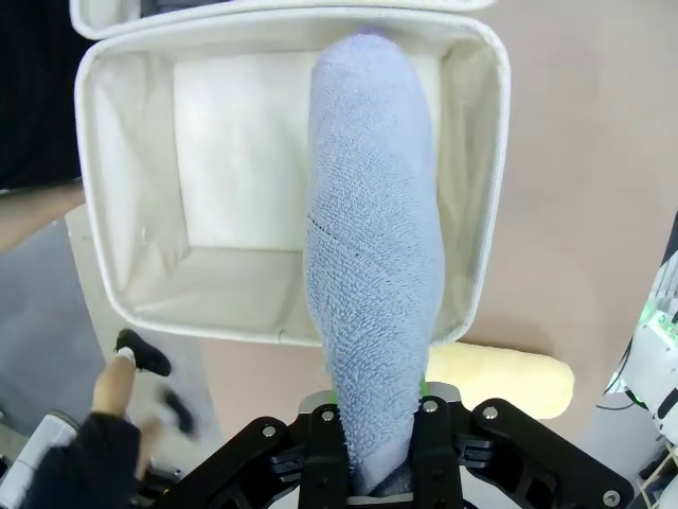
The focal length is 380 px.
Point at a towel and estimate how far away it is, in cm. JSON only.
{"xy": [373, 255], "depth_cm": 13.2}
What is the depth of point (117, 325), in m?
1.600
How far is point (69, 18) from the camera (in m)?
0.266
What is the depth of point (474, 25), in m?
0.179
